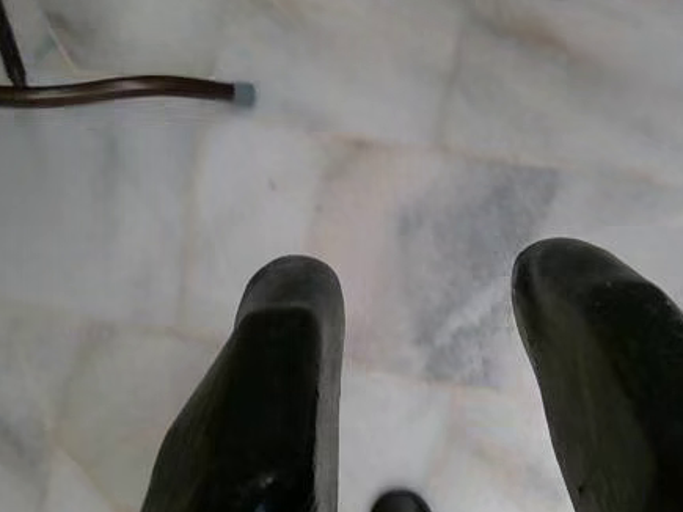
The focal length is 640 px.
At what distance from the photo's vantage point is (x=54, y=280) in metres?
0.772

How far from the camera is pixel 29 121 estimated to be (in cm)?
84.8

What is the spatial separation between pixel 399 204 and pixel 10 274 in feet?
1.584

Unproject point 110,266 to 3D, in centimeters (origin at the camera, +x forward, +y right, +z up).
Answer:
(75.9, -27.0, -1.3)

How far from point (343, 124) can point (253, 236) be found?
0.166 metres

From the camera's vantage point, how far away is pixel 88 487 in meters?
0.694

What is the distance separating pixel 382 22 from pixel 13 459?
666mm

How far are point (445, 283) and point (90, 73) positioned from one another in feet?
1.752

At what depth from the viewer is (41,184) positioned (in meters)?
0.820

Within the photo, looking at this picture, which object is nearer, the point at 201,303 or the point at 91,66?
the point at 201,303

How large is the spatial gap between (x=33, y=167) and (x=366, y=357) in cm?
49.7

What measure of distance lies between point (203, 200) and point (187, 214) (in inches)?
0.97

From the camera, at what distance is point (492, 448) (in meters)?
0.640

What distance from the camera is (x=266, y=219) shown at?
0.735 m

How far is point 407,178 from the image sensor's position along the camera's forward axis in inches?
28.39

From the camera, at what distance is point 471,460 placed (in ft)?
2.100

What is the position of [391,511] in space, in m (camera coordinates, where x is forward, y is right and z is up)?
(0.623, 0.051, -0.258)

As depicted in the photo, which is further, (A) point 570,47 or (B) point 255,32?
(B) point 255,32

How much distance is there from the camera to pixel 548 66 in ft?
2.403

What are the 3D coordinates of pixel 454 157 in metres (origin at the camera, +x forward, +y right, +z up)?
(0.719, 0.128, 0.109)
